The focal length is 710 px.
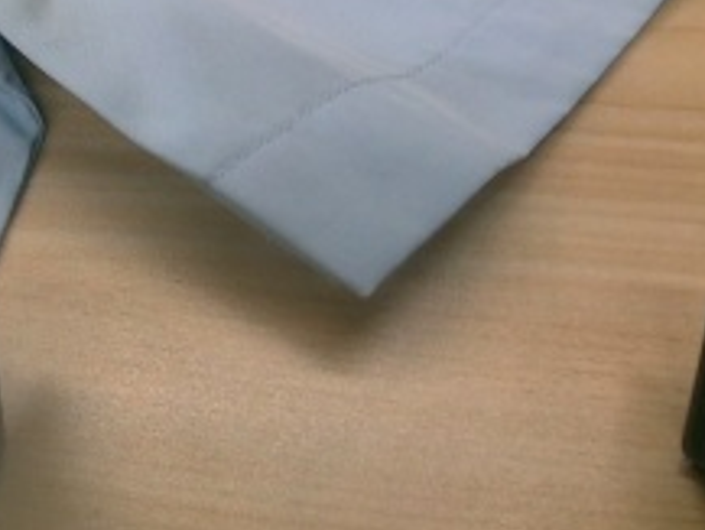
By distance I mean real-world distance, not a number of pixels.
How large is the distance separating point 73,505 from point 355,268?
50 mm

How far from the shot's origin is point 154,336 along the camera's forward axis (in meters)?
0.102

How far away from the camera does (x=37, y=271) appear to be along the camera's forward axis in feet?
0.345

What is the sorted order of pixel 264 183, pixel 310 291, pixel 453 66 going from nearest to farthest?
pixel 264 183 → pixel 310 291 → pixel 453 66

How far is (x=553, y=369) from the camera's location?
0.106 m

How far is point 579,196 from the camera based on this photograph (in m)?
0.121

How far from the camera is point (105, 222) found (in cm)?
11.0

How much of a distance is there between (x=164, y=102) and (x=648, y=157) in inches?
3.23

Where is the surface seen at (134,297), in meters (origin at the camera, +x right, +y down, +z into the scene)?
(-0.033, 0.005, 0.105)

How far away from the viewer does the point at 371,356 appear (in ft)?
0.342

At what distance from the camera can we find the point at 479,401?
10.3cm

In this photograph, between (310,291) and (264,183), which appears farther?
(310,291)

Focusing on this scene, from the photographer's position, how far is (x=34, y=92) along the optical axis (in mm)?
121

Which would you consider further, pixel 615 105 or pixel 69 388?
pixel 615 105

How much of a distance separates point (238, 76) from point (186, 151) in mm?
13

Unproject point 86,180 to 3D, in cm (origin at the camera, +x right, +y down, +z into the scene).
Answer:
(-4.4, -1.4, 11.4)

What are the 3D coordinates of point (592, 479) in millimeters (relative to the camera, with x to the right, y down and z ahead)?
(32, 29, 99)

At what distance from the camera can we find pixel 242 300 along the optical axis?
10.6 cm

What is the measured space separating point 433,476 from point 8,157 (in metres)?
0.084

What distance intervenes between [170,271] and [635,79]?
90mm

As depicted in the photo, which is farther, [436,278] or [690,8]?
[690,8]

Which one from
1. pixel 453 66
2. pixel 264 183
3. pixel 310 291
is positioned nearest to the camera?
pixel 264 183

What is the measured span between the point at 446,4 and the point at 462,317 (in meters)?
0.063
